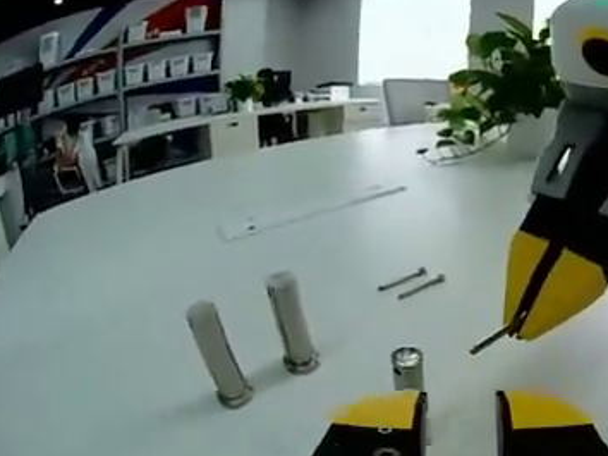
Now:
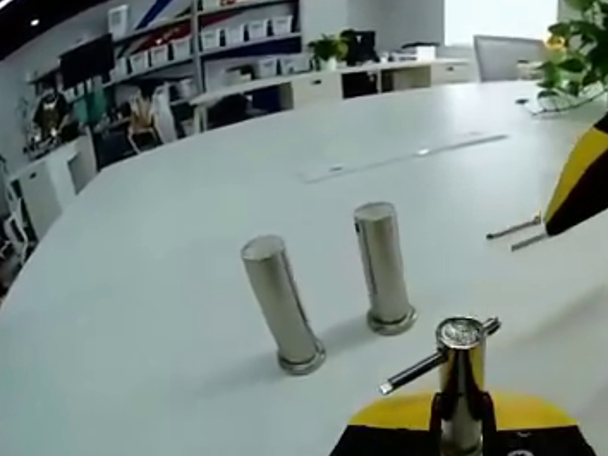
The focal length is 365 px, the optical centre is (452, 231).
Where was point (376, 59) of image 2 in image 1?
[292, 99]
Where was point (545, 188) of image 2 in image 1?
[434, 238]
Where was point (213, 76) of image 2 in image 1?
[136, 113]
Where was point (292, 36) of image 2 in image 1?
[212, 74]
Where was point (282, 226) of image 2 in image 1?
[208, 282]
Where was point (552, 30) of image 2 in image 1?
[452, 78]
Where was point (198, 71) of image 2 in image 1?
[121, 107]
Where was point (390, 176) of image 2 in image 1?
[299, 233]
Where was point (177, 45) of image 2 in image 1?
[102, 79]
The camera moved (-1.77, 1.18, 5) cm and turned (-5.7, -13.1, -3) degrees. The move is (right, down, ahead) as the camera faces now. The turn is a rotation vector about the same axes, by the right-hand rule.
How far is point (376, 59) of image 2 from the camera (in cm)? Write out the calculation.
Match in image 1: (292, 99)
Lens distortion: too large to triangulate
Depth by eye ≈ 346.0 cm
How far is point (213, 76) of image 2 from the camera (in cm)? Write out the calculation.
Match in image 1: (136, 113)
Lens distortion: too large to triangulate
Depth by eye ≈ 372.1 cm
